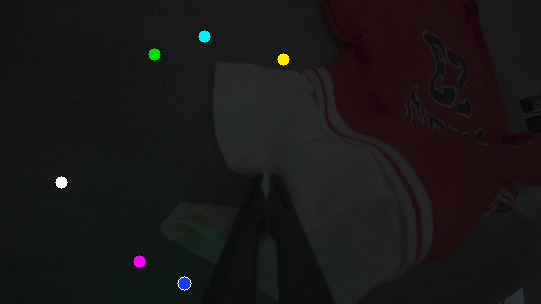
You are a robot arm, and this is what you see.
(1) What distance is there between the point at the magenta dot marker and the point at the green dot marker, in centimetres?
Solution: 10.0
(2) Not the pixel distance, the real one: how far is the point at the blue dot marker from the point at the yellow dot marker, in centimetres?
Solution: 13.6
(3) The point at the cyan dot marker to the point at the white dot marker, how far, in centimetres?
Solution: 9.9
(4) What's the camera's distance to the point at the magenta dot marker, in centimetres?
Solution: 9.1
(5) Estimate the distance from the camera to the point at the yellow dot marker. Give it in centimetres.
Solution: 13.5
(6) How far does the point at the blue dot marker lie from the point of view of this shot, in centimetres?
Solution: 9.7
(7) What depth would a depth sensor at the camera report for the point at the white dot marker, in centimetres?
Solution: 8.5
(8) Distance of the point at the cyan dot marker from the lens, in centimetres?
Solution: 11.8
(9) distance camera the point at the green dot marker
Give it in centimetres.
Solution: 10.6
